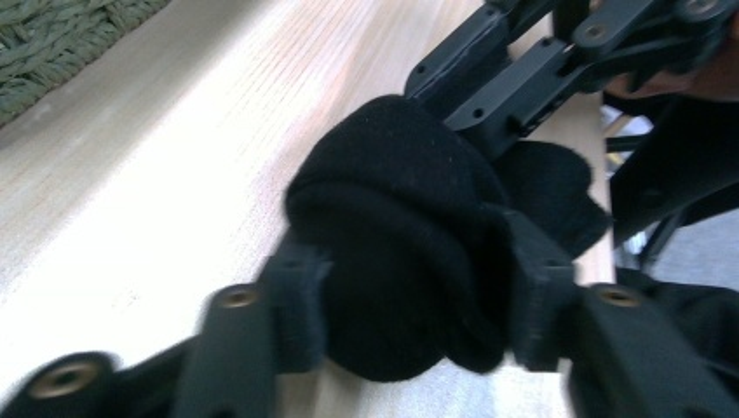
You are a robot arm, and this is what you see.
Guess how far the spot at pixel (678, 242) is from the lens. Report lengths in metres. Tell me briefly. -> From where the picture was taken, the spot at pixel (678, 242) is about 1.128m away.
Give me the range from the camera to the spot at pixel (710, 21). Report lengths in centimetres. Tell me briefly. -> The spot at pixel (710, 21) is at a depth of 9.7cm.
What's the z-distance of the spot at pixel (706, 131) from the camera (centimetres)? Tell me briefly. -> The spot at pixel (706, 131) has a depth from the camera of 28.5cm.
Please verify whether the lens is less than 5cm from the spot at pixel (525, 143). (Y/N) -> N
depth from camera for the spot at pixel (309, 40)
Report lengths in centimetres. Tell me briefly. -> In camera coordinates, the spot at pixel (309, 40) has a depth of 15.3cm.
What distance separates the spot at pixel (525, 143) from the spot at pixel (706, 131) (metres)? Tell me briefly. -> The distance separating the spot at pixel (525, 143) and the spot at pixel (706, 131) is roughly 0.286m.
